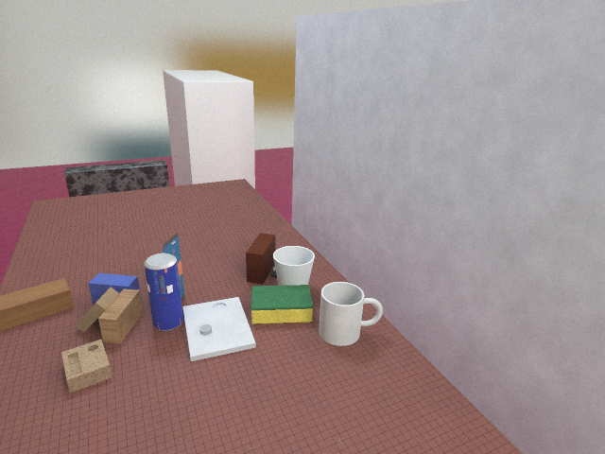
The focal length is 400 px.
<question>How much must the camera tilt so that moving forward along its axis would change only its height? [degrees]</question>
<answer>65</answer>
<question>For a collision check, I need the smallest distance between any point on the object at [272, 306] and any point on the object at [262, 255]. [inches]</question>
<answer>2.4</answer>
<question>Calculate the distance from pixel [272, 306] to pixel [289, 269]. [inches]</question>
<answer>3.6</answer>
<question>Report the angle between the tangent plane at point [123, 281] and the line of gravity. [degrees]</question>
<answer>89</answer>
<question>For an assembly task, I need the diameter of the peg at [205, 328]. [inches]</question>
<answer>0.8</answer>
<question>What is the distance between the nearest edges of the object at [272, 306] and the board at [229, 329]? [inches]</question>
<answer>0.3</answer>
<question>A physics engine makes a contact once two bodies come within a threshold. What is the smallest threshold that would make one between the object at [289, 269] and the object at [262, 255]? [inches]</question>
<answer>0.9</answer>
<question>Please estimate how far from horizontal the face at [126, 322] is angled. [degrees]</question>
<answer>90</answer>
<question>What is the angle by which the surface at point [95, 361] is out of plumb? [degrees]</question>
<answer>90</answer>
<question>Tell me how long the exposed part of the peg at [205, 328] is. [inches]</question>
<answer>0.3</answer>
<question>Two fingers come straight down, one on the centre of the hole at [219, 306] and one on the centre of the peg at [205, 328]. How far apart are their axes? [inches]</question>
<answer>2.9</answer>
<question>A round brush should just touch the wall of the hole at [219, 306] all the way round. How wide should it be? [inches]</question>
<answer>1.0</answer>
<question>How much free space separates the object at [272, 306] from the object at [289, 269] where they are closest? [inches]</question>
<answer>0.4</answer>
